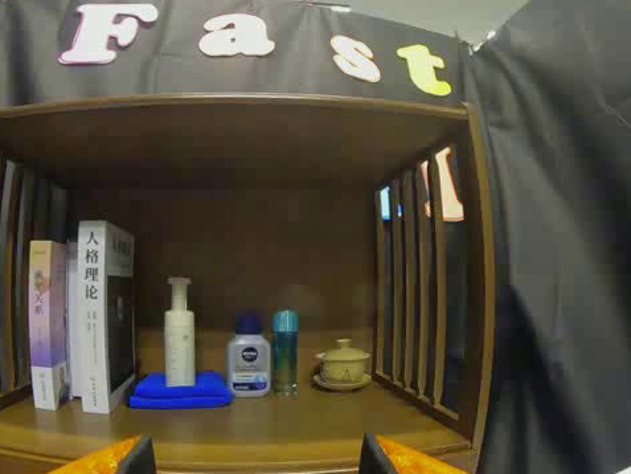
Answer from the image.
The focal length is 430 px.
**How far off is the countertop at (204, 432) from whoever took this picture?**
41.6cm

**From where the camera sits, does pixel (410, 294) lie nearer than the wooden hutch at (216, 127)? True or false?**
False

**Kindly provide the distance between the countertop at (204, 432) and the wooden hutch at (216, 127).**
38.6cm

